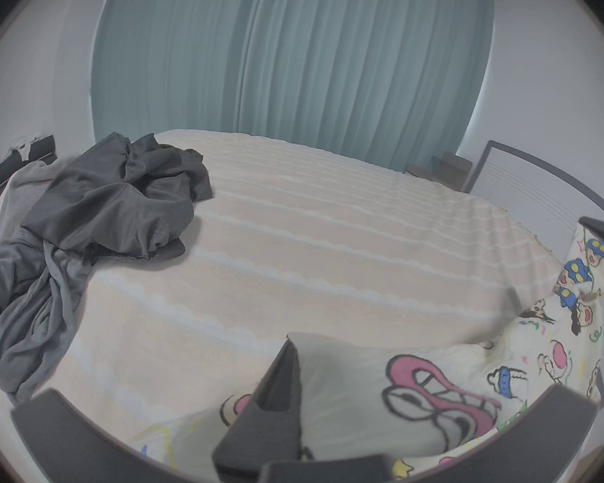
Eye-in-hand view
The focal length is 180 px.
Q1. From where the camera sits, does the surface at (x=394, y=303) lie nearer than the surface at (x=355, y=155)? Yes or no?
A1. Yes.

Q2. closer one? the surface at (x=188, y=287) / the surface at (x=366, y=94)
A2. The surface at (x=188, y=287).

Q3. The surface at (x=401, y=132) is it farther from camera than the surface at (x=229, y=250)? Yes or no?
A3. Yes.

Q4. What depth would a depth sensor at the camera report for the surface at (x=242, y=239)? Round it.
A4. 9 inches.

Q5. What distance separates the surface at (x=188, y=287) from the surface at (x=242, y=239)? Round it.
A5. 4 inches.

